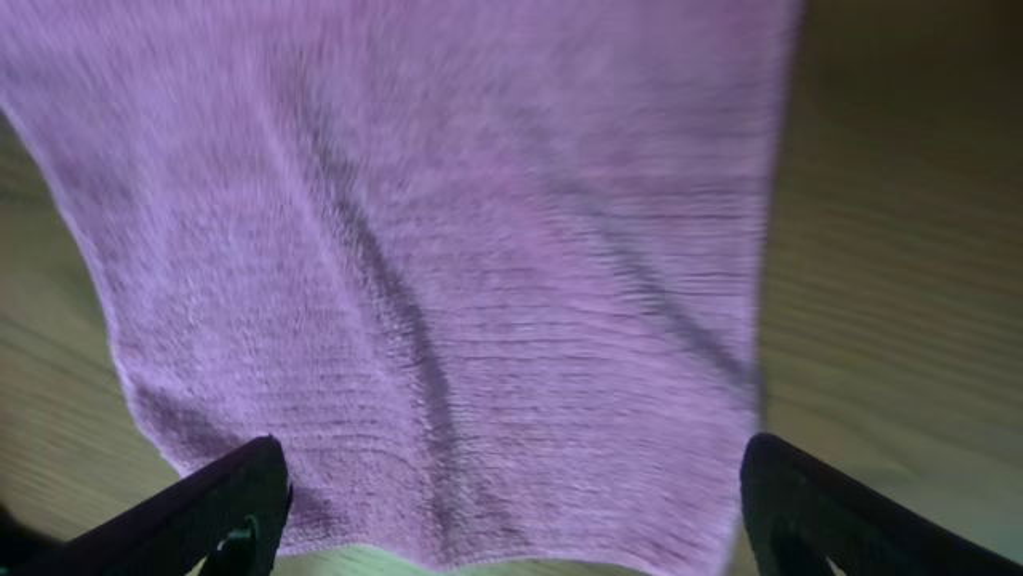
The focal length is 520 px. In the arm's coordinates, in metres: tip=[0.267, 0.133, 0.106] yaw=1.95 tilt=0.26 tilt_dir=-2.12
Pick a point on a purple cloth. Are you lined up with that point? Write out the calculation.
Purple cloth: pixel (409, 200)
Going straight down, the gripper lands at: (555, 310)
Gap right in the picture ~ -0.059 m
Gap up in the picture ~ 0.043 m
Picture right, in the arm's axes = (cos(yaw), sin(yaw)) = (cos(1.95), sin(1.95)) = (-0.370, 0.929)
Picture up, in the arm's axes = (-sin(yaw), cos(yaw)) = (-0.929, -0.370)
Move = gap right * picture right + gap up * picture up = -0.059 * (-0.370, 0.929) + 0.043 * (-0.929, -0.370) = (-0.018, -0.071) m
Target = tip + move = (0.267, 0.133) + (-0.018, -0.071) = (0.249, 0.062) m
Length of the move = sqrt((-0.018)**2 + (-0.071)**2) = 0.073 m
Lined up (within 0.02 m)? 0.073 >= 0.02, so no
